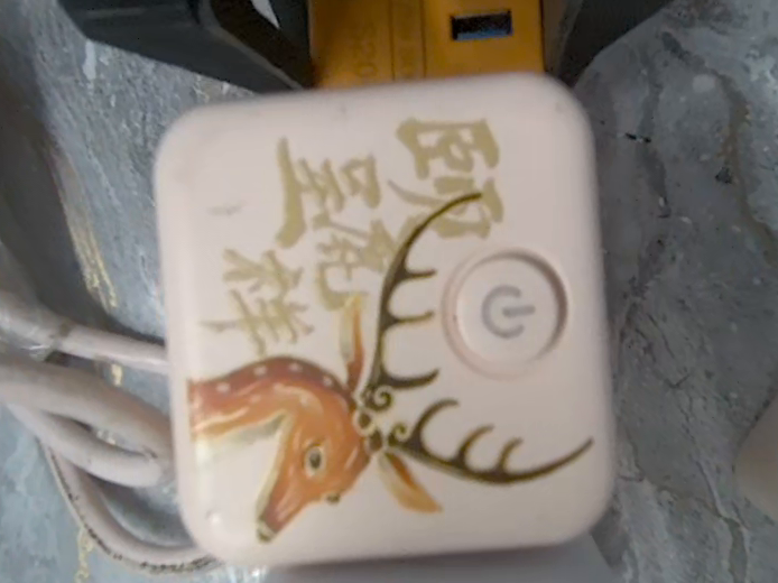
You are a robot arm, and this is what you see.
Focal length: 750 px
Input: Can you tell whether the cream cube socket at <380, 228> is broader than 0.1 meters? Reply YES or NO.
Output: NO
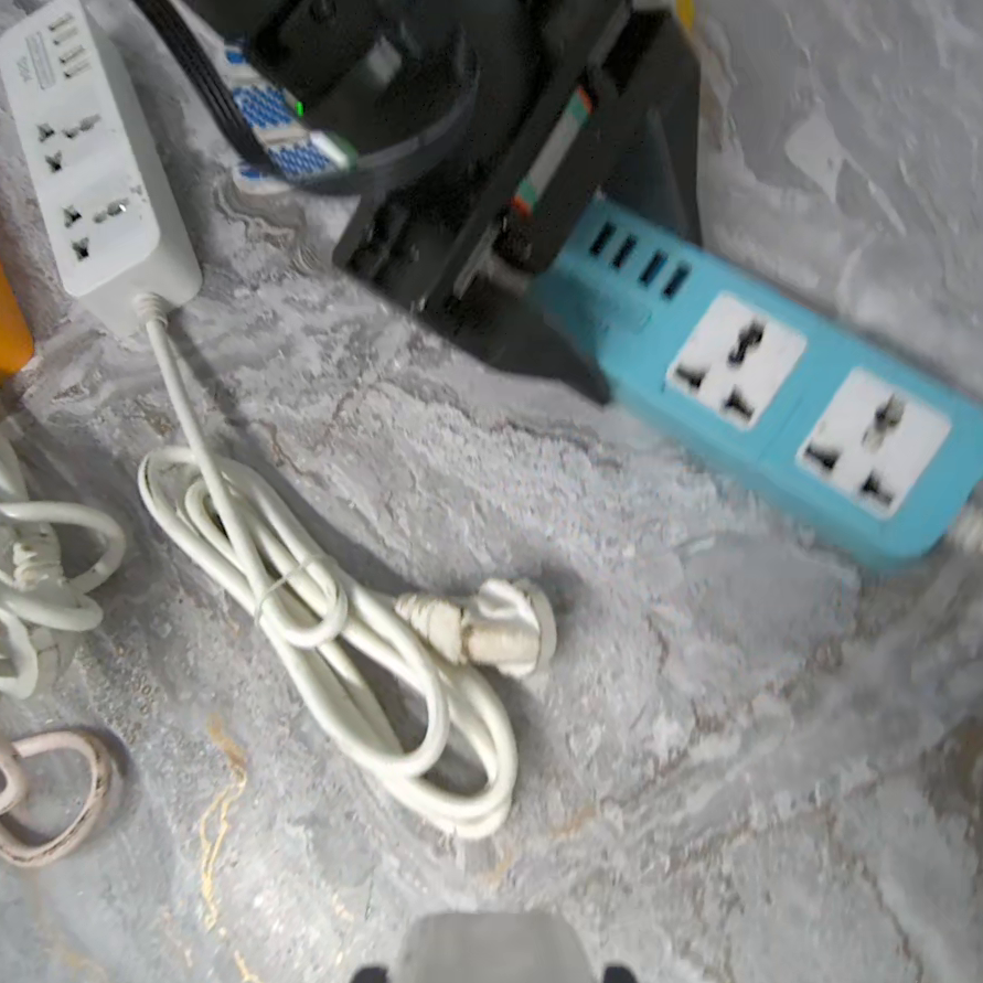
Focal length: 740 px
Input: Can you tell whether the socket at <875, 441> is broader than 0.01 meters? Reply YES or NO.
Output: YES
